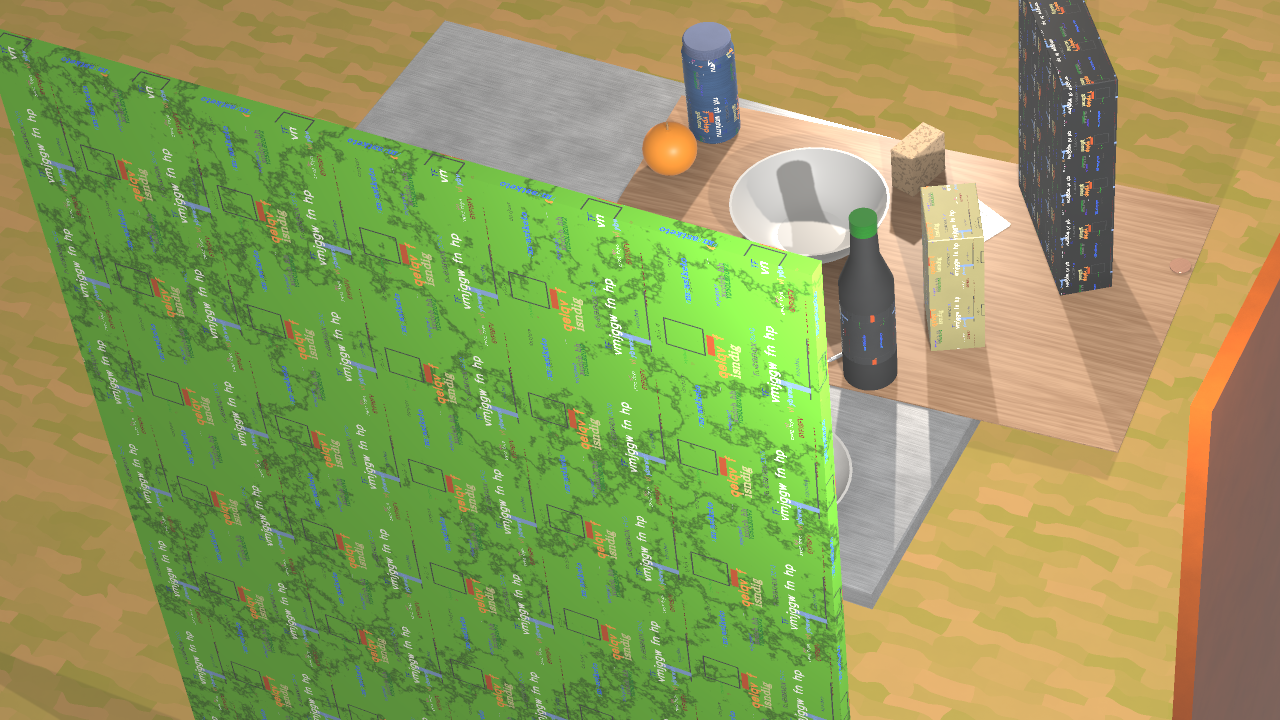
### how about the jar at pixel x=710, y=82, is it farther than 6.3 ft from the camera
Yes

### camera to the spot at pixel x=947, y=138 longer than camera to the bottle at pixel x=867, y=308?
Yes

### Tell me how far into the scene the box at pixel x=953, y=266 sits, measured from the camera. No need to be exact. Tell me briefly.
The camera is separated from the box at pixel x=953, y=266 by 11 ft.

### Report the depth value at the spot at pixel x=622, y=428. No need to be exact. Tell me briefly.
Looking through the camera, the spot at pixel x=622, y=428 is about 10 ft away.

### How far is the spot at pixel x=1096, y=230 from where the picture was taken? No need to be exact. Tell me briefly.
From the lens, the spot at pixel x=1096, y=230 is about 11 ft away.

